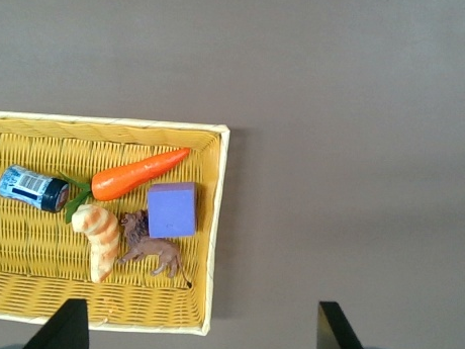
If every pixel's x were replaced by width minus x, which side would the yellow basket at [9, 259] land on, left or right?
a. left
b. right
b
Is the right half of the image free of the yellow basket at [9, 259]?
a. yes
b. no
a
